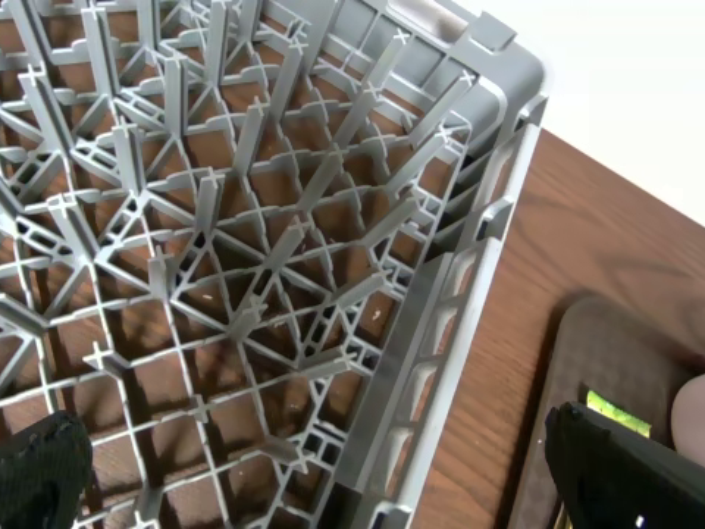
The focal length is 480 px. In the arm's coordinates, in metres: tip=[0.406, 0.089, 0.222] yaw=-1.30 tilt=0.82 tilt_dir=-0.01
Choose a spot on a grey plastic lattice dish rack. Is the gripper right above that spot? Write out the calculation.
Grey plastic lattice dish rack: at (178, 193)
Going straight down, the gripper lands at: (206, 425)
Offset right in the picture: about -0.031 m
Offset up in the picture: about 0.153 m
Picture right, in the arm's axes = (cos(yaw), sin(yaw)) = (cos(-1.30), sin(-1.30)) = (0.267, -0.964)
Picture up, in the arm's axes = (-sin(yaw), cos(yaw)) = (0.964, 0.267)
Move = offset right * picture right + offset up * picture up = -0.031 * (0.267, -0.964) + 0.153 * (0.964, 0.267) = (0.139, 0.071) m
New position = tip + move = (0.406, 0.089) + (0.139, 0.071) = (0.545, 0.160) m
Length of the move = sqrt(0.139^2 + 0.071^2) = 0.156 m
Lined up (within 0.02 m)? 0.156 >= 0.02, so no
